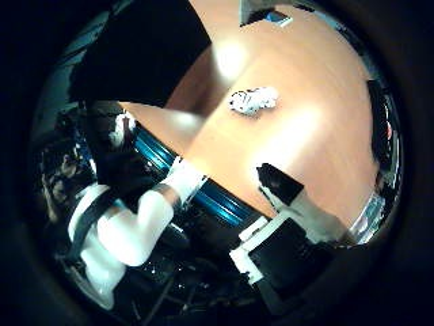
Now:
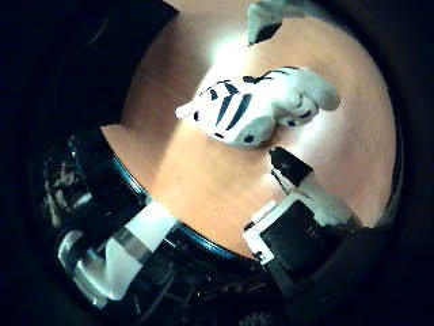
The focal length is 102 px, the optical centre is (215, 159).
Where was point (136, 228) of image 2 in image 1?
[171, 182]
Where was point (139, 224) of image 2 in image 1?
[173, 179]
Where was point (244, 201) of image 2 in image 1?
[250, 145]
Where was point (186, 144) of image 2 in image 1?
[221, 117]
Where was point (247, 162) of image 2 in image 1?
[250, 124]
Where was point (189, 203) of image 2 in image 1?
[217, 153]
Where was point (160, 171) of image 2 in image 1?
[200, 135]
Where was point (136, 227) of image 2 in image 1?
[171, 181]
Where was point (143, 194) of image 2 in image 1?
[166, 168]
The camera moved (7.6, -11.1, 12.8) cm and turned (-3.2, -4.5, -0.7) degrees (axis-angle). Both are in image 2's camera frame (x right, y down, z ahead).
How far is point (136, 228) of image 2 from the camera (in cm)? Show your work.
In image 1: (171, 182)
Lens distortion: too large to triangulate
Depth ≈ 16.6 cm
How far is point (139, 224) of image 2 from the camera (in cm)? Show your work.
In image 1: (173, 179)
Lens distortion: too large to triangulate
Depth ≈ 17.8 cm
